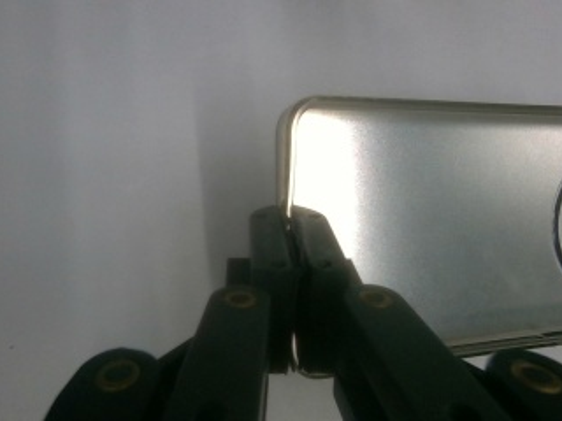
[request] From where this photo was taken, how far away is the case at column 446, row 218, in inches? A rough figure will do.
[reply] 5in
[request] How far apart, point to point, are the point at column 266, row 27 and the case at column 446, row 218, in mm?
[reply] 99mm
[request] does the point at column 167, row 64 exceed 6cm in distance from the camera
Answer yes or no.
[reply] yes
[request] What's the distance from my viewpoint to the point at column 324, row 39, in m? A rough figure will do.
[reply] 0.16m
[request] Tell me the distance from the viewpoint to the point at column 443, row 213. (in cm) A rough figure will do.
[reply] 12cm
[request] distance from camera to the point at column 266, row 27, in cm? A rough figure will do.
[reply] 15cm
